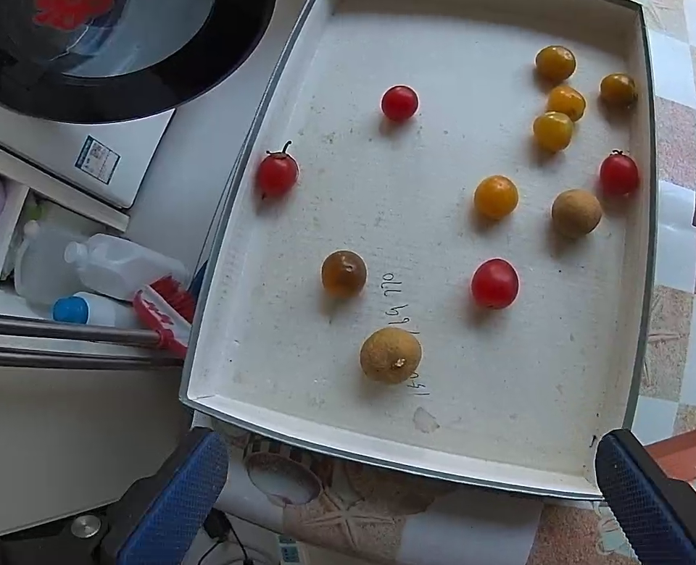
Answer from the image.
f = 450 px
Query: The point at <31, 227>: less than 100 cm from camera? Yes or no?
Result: yes
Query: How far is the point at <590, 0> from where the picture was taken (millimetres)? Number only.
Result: 212
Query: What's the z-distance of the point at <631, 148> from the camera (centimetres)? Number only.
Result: 20.8
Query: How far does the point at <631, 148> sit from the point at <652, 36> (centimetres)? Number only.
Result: 11.0
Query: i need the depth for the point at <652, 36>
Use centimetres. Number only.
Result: 22.4
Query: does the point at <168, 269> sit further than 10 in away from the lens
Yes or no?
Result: yes
